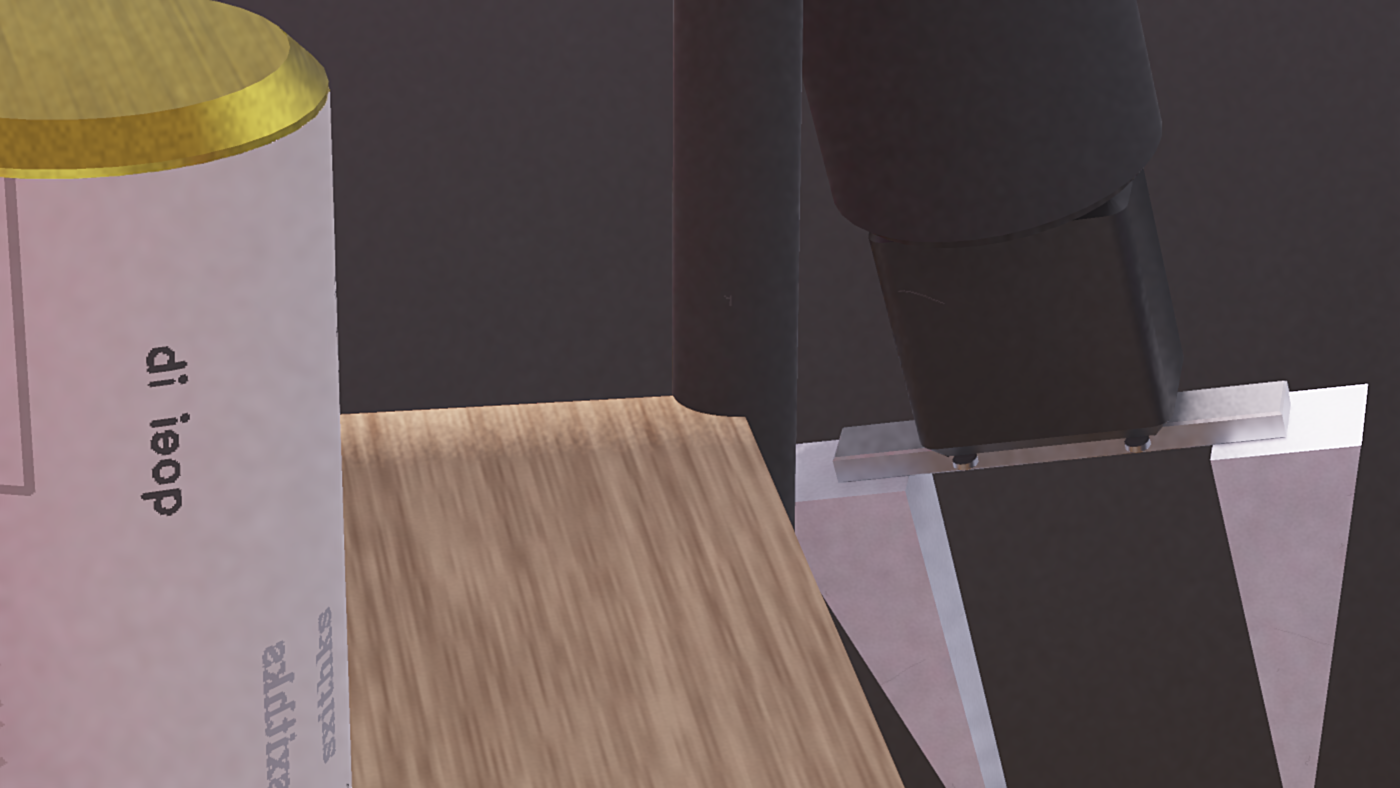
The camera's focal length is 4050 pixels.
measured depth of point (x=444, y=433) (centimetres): 67.9
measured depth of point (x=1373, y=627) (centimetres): 100.9
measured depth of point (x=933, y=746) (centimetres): 82.7
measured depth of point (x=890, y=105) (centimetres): 72.5
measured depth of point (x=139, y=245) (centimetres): 41.7
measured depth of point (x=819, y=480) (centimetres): 80.3
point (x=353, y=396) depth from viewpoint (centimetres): 101.7
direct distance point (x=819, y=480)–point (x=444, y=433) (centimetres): 14.1
